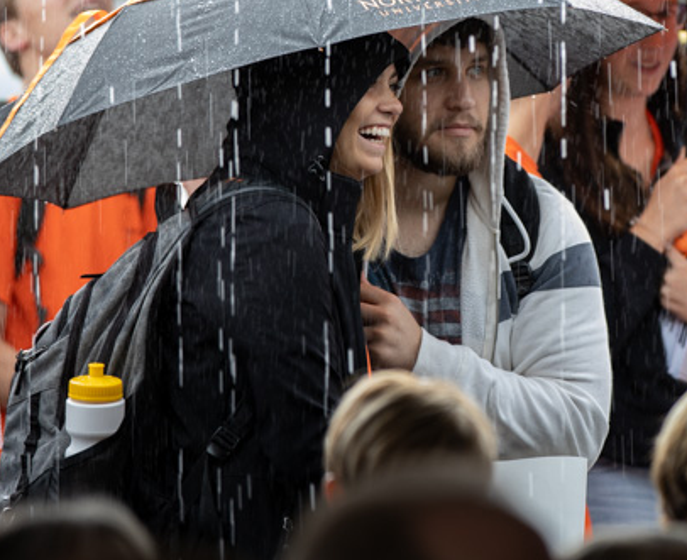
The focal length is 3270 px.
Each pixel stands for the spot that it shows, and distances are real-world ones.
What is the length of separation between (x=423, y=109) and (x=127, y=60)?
1158 millimetres

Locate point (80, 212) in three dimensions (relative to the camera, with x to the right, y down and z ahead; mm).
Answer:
(-793, -204, 9858)

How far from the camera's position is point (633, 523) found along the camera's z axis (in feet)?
28.5

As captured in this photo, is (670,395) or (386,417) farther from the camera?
(670,395)

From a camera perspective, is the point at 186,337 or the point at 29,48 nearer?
the point at 186,337

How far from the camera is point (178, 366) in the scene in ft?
21.5

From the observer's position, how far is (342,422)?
528 centimetres

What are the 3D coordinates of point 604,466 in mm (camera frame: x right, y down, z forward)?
(717, 511, 8973)

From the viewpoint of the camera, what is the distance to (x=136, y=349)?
662 centimetres

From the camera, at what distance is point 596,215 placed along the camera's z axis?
9.19 m

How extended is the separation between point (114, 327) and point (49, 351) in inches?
12.1

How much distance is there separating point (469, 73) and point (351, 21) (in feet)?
4.26

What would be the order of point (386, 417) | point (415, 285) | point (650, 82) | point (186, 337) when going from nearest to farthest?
point (386, 417)
point (186, 337)
point (415, 285)
point (650, 82)

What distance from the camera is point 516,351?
798 cm

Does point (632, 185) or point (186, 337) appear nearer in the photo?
point (186, 337)

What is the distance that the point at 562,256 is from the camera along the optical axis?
8.10 m

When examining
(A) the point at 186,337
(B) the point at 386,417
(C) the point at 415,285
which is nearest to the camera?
(B) the point at 386,417

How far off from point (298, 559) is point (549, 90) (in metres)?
6.51

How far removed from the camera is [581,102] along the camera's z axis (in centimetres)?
947

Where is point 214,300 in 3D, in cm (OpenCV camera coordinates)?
(-26, 4, 646)

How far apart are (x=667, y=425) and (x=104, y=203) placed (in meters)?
4.94

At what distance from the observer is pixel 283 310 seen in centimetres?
643

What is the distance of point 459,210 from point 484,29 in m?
0.46
